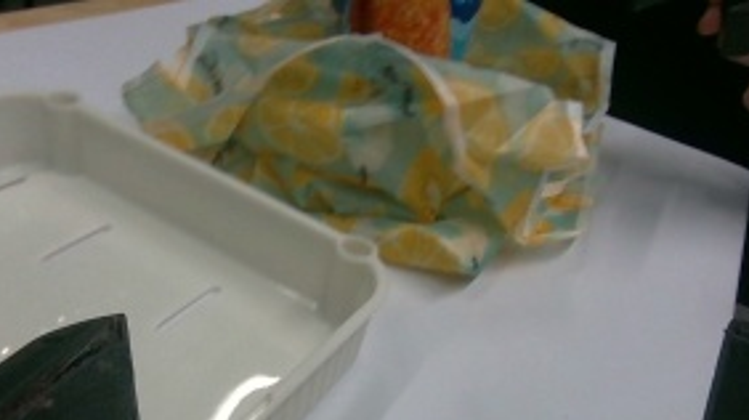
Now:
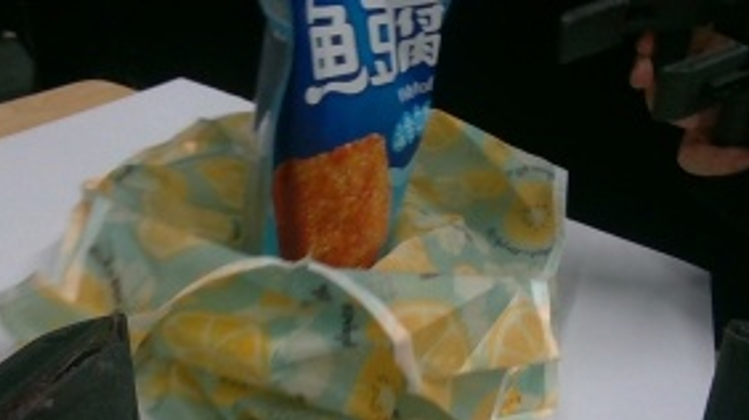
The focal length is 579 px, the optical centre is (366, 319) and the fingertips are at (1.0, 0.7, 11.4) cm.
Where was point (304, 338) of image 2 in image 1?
[371, 108]
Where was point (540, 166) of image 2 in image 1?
[591, 38]
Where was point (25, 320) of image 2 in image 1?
[145, 101]
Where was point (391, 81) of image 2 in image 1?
out of view
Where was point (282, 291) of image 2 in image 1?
[356, 71]
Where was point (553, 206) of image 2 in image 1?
[600, 74]
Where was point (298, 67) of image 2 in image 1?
out of view
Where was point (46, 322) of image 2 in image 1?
[163, 102]
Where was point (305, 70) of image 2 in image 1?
out of view
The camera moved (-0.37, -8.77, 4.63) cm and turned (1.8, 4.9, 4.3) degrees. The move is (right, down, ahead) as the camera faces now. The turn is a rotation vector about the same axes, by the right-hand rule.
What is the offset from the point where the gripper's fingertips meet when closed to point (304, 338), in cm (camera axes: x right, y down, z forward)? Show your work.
In image 1: (371, 108)
Lens distortion: small
With the camera's turn undone = (371, 108) rotated by (-1.8, -4.9, -4.3) degrees = (307, 130)
Disparity in y = 130 − 338 = -208 px
Pixels from centre = 130 − 319 = -189 px
Depth = (focal length × move down − pixels from centre × move ahead) ÷ disparity = (579 × (-8.77) − (-189) × 4.63) ÷ (-208) = (-5077.83 − (-875.07)) ÷ (-208) = -4202.76 ÷ (-208) = 20.2 cm
Right of the camera = (x − centre x) × depth ÷ focal length = (304 − 366) × 20.2 ÷ 579 = -2.2 cm
Down from the camera = (y − centre y) × depth ÷ focal length = (338 − 319) × 20.2 ÷ 579 = 0.7 cm
Offset = (right, down, depth) − fingertips = (-2.2, 0.7, 20.2) − (1.0, 0.7, 11.4) = (-3.2, 0.0, 8.8) cm
Would closing now pinch that exact spot? no
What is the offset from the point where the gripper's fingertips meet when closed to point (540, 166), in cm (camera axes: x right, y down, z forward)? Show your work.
In image 1: (591, 38)
Lens distortion: small
With the camera's turn undone = (591, 38) rotated by (-1.8, -4.9, -4.3) degrees = (513, 54)
Disparity in y = 54 − 166 = -112 px
Pixels from centre = 54 − 319 = -265 px
Depth = (focal length × move down − pixels from centre × move ahead) ÷ disparity = (579 × (-8.77) − (-265) × 4.63) ÷ (-112) = (-5077.83 − (-1226.95)) ÷ (-112) = -3850.88 ÷ (-112) = 34.4 cm
Right of the camera = (x − centre x) × depth ÷ focal length = (540 − 366) × 34.4 ÷ 579 = 10.3 cm
Down from the camera = (y − centre y) × depth ÷ focal length = (166 − 319) × 34.4 ÷ 579 = -9.1 cm
Offset = (right, down, depth) − fingertips = (10.3, -9.1, 34.4) − (1.0, 0.7, 11.4) = (9.3, -9.8, 23.0) cm
Would closing now pinch that exact spot? no
